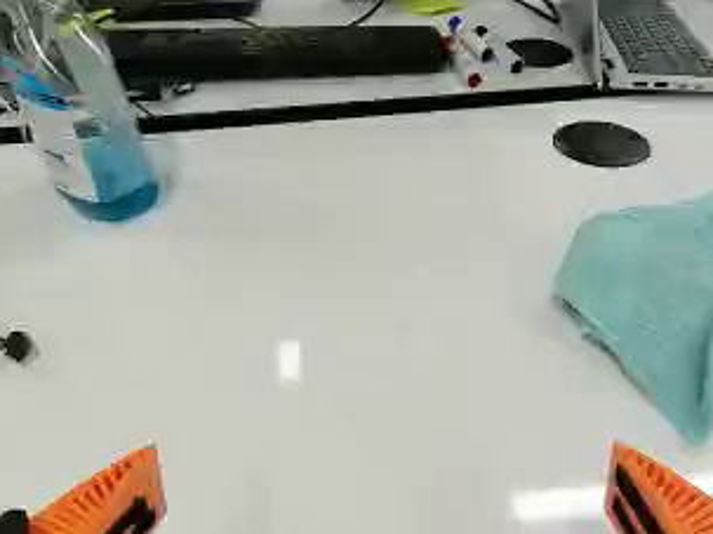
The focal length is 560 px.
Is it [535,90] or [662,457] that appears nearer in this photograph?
[662,457]

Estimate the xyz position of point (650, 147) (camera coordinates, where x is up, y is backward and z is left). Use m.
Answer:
(0.113, -0.545, -0.280)

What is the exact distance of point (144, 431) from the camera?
0.308 meters

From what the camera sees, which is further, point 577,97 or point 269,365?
point 577,97

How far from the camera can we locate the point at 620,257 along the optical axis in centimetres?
37.7

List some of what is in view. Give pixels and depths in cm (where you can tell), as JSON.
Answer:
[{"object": "spray bottle", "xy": [85, 121], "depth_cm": 42.4}, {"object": "thin black cable", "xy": [17, 346]}, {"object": "open laptop", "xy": [660, 36], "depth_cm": 71.8}, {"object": "black keyboard", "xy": [281, 55], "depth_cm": 67.3}, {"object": "round black grommet", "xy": [605, 144], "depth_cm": 54.9}]

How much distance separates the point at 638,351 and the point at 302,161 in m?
0.342

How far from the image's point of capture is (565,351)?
344 mm

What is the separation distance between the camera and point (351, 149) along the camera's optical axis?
0.561 metres

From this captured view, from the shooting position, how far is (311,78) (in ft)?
2.234

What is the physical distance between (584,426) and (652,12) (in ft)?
2.294

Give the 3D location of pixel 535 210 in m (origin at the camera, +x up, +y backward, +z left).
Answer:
(0.045, -0.469, -0.147)

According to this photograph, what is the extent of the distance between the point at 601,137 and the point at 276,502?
470 millimetres

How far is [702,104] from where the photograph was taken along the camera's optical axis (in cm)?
61.0

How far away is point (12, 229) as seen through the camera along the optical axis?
1.538 feet

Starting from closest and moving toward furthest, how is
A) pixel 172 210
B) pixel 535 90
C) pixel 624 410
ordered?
pixel 624 410 → pixel 172 210 → pixel 535 90

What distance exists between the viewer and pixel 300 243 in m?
0.444

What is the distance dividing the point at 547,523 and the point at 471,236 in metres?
0.239
